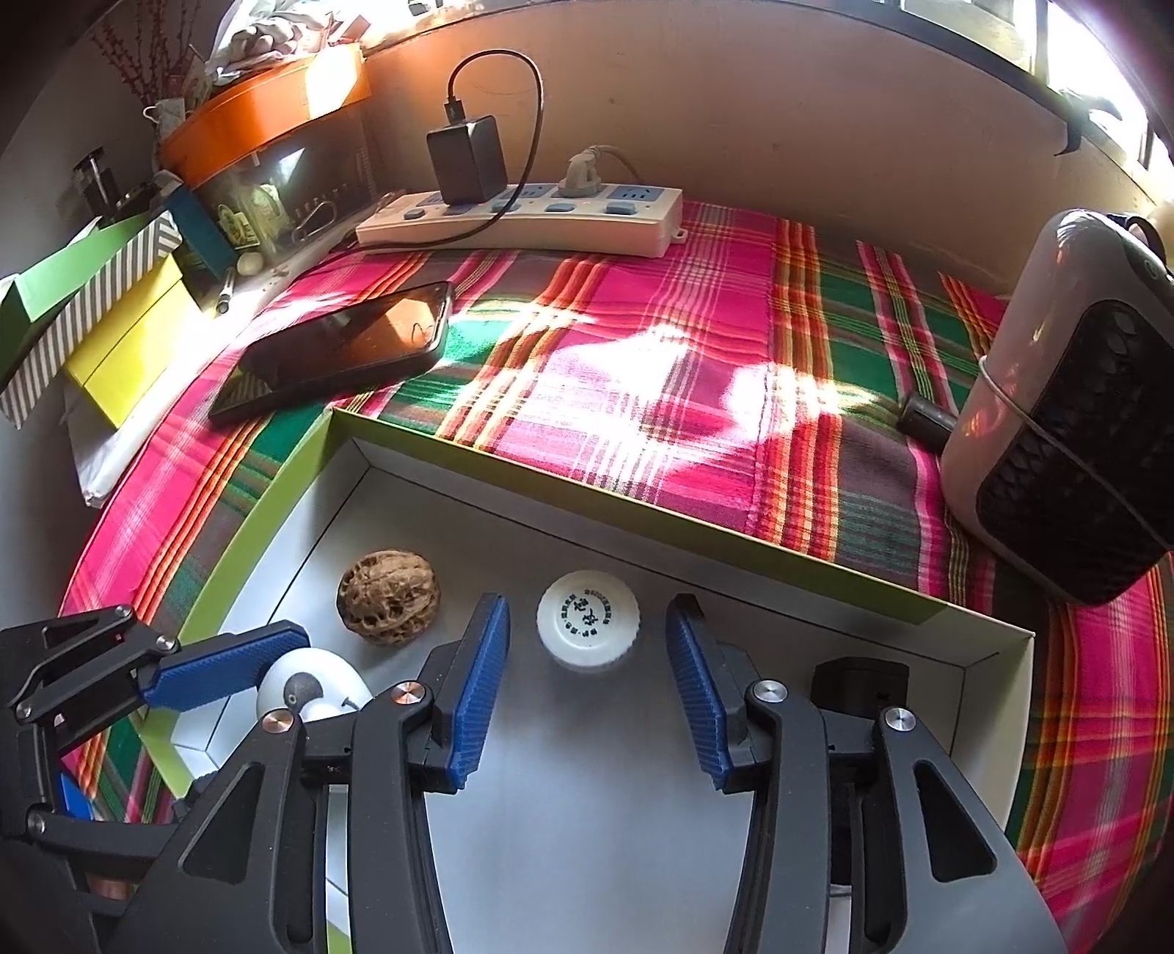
### Suppose the robot is aiming for the phone but is positioned above the small round white plastic cap located at column 588, row 618 by mistake. To fix this, should it move right or left?
left

### To push the small round white plastic cap located at column 588, row 618 toward the walnut, should I put my hand on the left or right side of the small round white plastic cap located at column 588, row 618, as seen from the camera?
right

### If the phone were nudged away from the picture's centre line, which way would it travel, right or left?
left

